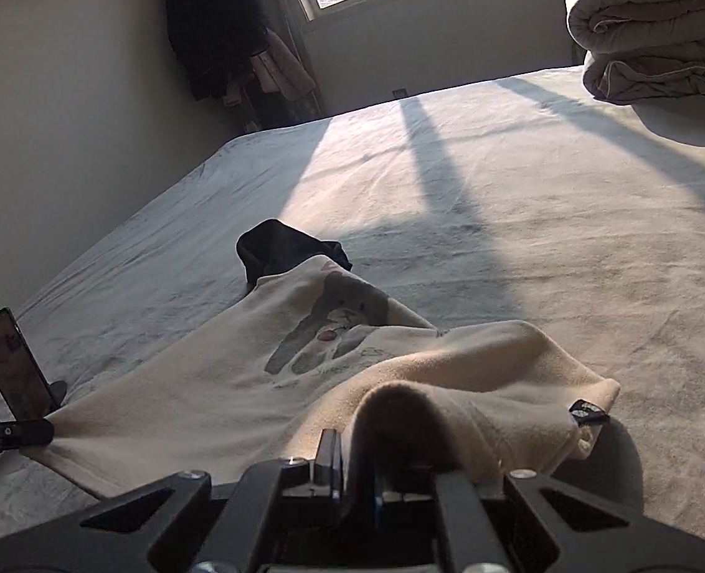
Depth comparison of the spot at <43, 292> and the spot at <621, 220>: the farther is the spot at <43, 292>.
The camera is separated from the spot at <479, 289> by 419 mm.
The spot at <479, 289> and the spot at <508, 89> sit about 972 mm from each other.
